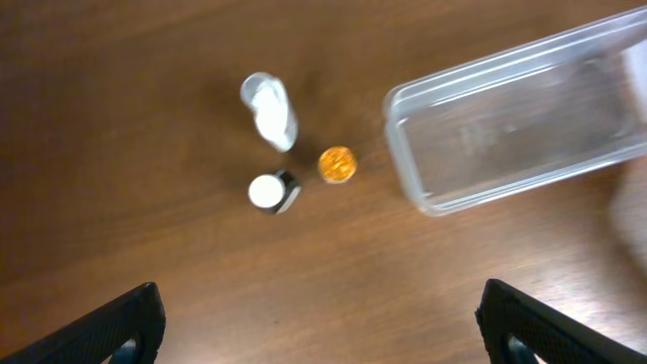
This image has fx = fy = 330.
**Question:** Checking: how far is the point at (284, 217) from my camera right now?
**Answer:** 0.416 m

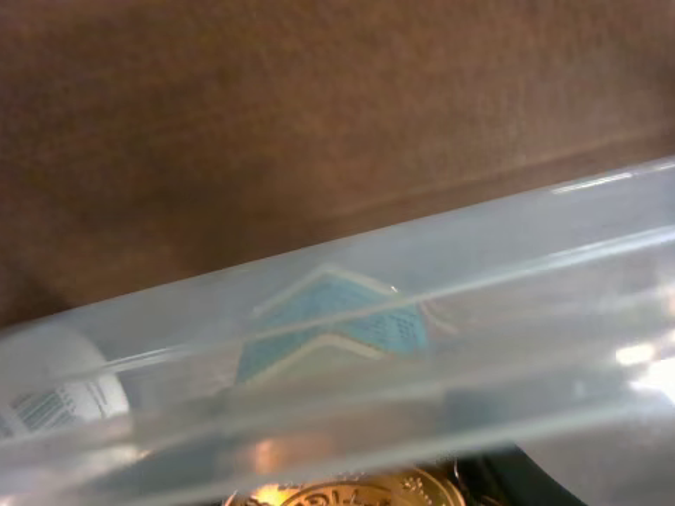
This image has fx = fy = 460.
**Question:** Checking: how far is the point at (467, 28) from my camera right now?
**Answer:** 0.118 m

